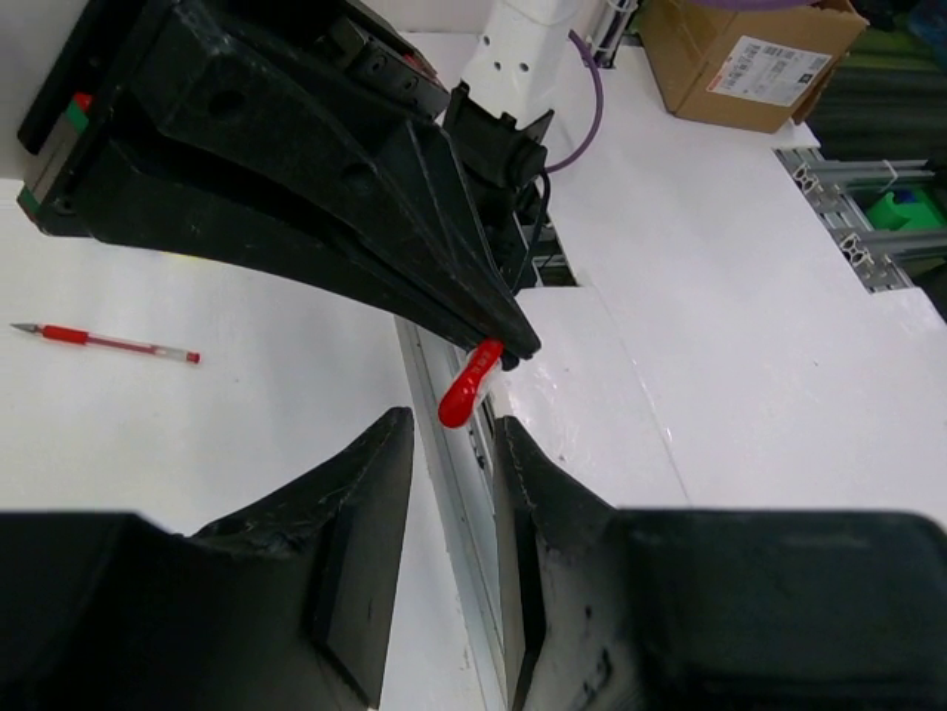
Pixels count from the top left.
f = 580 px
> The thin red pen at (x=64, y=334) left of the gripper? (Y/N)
Y
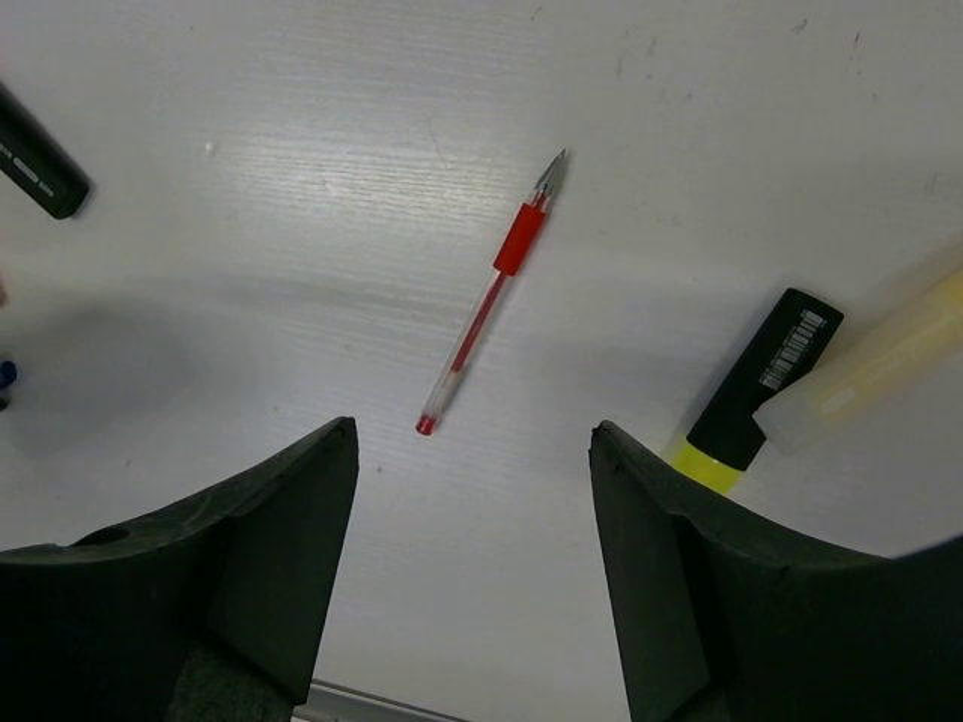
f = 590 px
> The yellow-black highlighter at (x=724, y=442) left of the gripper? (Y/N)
N
